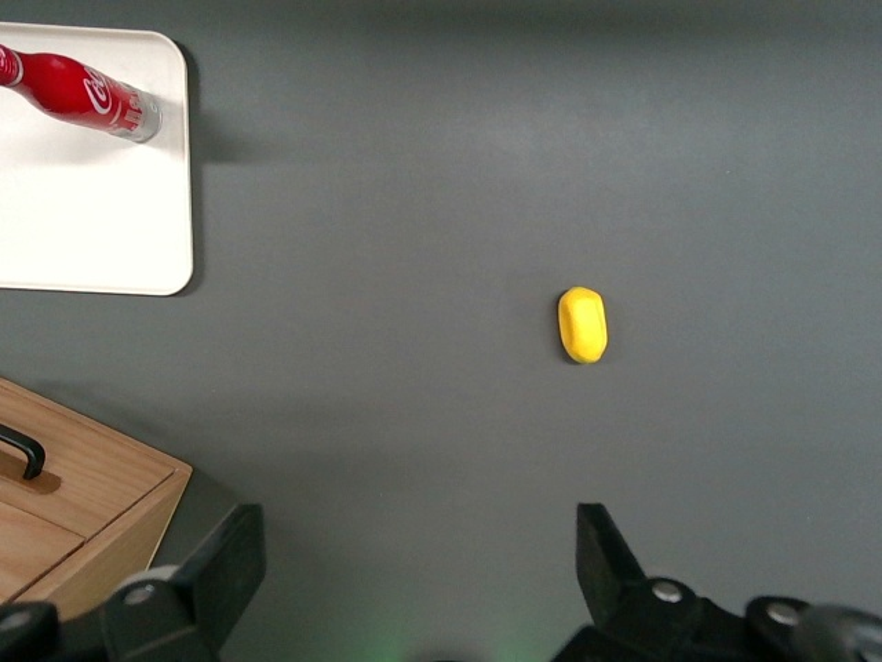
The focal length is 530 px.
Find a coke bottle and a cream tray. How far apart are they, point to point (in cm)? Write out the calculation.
Coke bottle: at (81, 93), depth: about 43.9 cm
Cream tray: at (84, 221), depth: about 56.8 cm
Offset across the image: about 11.8 cm
Depth offset = 56.8 - 43.9 = 12.9 cm
Total distance = sqrt(offset across the image^2 + depth offset^2) = sqrt(11.8^2 + 12.9^2) = 17.5 cm
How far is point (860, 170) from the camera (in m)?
0.57
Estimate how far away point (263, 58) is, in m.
0.54
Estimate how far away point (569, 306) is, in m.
0.56
